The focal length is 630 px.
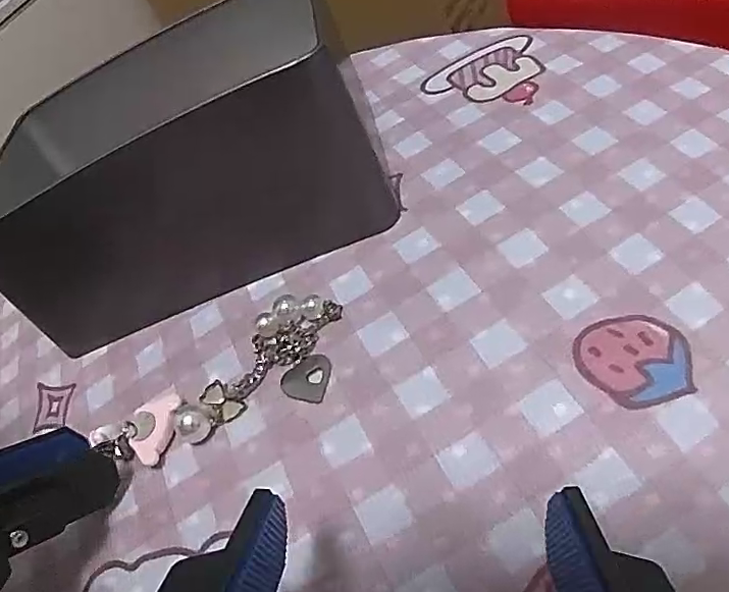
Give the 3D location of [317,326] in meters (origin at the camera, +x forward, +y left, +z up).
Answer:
(0.192, 0.014, -0.009)

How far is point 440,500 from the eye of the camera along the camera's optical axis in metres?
0.14

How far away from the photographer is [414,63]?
0.905ft

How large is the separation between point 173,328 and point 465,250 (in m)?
0.11

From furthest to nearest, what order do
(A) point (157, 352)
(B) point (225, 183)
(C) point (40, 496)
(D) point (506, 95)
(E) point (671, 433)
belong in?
(D) point (506, 95) > (A) point (157, 352) > (B) point (225, 183) > (C) point (40, 496) > (E) point (671, 433)

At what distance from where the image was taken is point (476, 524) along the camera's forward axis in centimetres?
13.7

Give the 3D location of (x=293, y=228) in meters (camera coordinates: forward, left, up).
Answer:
(0.204, 0.023, 0.022)

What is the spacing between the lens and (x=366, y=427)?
0.540ft

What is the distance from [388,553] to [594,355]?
0.07 meters

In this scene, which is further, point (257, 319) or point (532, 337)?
point (257, 319)

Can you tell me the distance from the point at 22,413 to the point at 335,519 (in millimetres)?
150

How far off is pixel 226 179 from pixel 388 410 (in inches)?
3.30

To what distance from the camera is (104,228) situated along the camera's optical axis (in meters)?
0.19

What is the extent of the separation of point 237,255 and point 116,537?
0.10 metres

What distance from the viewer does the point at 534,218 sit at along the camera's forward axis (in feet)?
0.62

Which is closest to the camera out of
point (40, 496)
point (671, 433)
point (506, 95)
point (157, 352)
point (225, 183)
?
point (671, 433)

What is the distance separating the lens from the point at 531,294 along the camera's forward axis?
0.17 m

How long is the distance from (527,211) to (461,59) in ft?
0.35

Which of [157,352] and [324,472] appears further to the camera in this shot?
[157,352]

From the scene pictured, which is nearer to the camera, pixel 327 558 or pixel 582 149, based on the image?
pixel 327 558

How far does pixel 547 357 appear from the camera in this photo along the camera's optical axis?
0.518ft

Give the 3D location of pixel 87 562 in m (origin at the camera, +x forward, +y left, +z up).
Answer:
(0.168, 0.087, -0.080)

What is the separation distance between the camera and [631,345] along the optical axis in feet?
0.49
